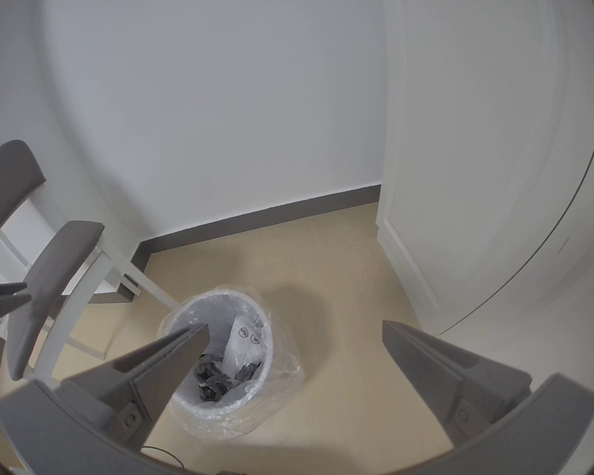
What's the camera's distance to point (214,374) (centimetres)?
29.1 centimetres.
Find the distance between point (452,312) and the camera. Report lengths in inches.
11.8 inches.
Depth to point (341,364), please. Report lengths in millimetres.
431 millimetres.
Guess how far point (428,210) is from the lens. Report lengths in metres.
0.334 metres.
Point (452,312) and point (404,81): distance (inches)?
18.1 inches.
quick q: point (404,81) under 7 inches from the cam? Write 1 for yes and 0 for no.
0
